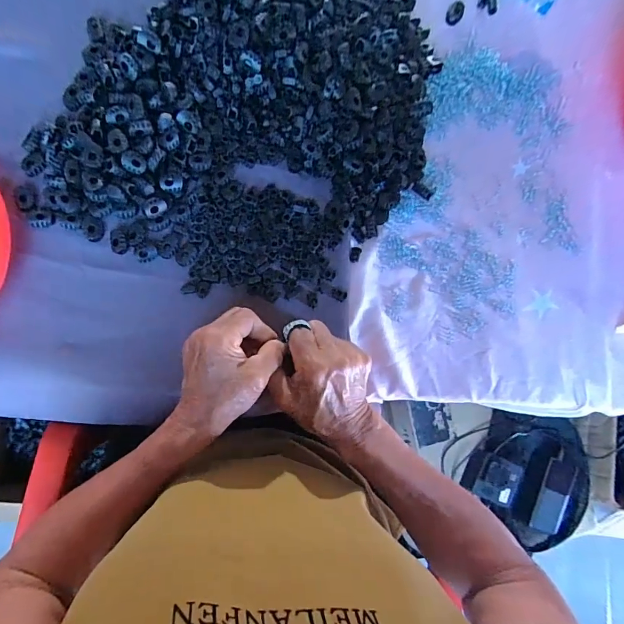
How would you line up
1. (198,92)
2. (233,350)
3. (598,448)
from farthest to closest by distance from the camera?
(598,448)
(198,92)
(233,350)

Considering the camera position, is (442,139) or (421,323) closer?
(421,323)

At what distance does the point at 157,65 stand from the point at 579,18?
493 millimetres

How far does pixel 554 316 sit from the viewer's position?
474mm

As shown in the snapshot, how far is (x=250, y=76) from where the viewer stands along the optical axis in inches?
16.10

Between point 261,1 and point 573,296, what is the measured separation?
0.435 m

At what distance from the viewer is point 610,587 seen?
1.009m

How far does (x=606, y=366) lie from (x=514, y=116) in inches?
11.49

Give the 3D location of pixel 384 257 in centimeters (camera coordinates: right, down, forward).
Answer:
(7.0, -5.2, 43.8)

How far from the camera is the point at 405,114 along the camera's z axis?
1.451ft

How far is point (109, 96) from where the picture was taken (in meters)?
0.378

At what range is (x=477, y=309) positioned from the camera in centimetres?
45.6

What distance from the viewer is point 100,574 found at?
211 millimetres

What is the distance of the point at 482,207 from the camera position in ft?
1.573

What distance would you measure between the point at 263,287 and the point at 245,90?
189mm

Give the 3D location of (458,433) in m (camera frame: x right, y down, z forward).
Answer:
(0.268, 0.233, 0.775)

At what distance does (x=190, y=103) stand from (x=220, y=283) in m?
0.170

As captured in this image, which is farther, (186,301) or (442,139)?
(442,139)

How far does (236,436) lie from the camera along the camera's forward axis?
378 millimetres

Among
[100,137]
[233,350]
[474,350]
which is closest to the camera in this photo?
[233,350]

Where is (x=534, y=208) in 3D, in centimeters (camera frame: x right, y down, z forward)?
(23.9, -10.8, 49.8)

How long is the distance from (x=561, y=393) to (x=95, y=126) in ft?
1.757

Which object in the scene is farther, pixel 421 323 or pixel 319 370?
pixel 421 323
